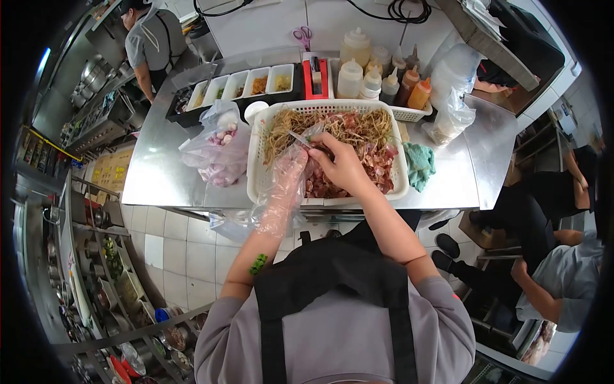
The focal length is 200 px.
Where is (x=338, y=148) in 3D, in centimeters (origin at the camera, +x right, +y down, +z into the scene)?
(4.5, -7.7, 30.7)

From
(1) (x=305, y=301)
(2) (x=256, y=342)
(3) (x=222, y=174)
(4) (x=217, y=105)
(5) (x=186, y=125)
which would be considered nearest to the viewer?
(2) (x=256, y=342)

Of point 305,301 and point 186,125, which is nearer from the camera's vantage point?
point 305,301

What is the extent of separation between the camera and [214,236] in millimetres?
1306

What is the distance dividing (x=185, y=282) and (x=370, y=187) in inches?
62.53

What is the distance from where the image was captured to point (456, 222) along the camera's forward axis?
1.14 metres

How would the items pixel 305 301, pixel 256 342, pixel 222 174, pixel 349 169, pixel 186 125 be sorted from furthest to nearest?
1. pixel 186 125
2. pixel 222 174
3. pixel 349 169
4. pixel 305 301
5. pixel 256 342

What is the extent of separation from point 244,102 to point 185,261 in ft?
4.49

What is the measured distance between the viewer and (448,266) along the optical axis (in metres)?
1.04

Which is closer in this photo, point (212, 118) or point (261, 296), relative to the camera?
point (261, 296)

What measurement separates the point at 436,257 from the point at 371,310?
47.28 inches

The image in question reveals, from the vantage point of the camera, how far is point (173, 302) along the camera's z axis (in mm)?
1205

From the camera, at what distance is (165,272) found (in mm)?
1254

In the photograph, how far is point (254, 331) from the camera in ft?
0.62

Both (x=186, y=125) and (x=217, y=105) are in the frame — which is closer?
(x=217, y=105)

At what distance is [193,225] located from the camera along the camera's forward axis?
1.31 meters

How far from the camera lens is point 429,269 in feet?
0.96

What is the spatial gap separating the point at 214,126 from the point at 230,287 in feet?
1.34

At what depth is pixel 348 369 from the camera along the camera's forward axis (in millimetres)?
141

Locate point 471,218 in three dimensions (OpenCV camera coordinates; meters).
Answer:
(1.222, 0.164, 1.109)

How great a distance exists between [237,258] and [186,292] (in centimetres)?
136.4

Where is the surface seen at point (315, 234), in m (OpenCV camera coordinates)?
(0.035, 0.241, 1.235)

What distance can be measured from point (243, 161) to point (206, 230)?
105.5 cm
